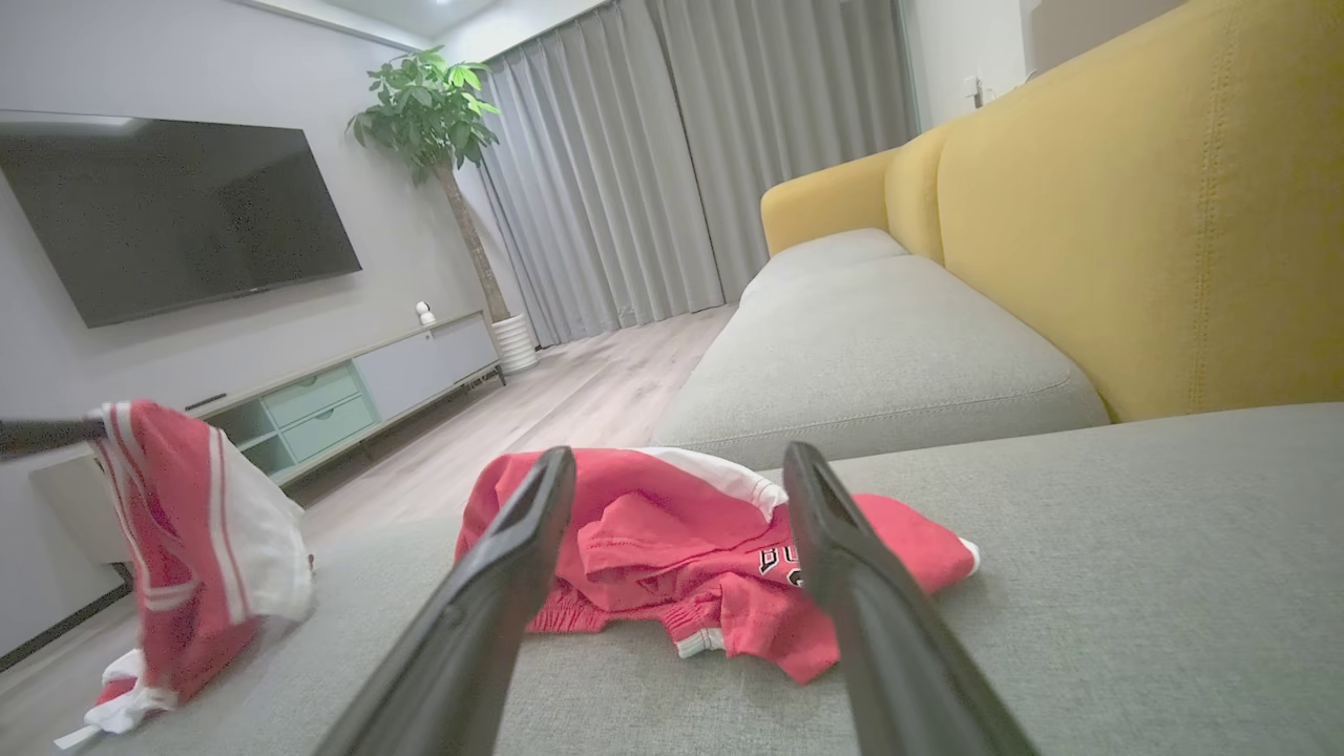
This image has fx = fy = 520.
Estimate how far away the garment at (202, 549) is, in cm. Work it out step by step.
True span ≈ 21.1 cm
Edges: (200, 690), (204, 423)
Apparent span = √((204 - 200)² + (690 - 423)²) = 267 px
Depth = focal length · true span / apparent span = 520 · 21.1 / 267 = 41.1 cm
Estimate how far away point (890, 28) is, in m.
3.047
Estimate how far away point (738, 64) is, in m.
3.322
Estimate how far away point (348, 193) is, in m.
2.848
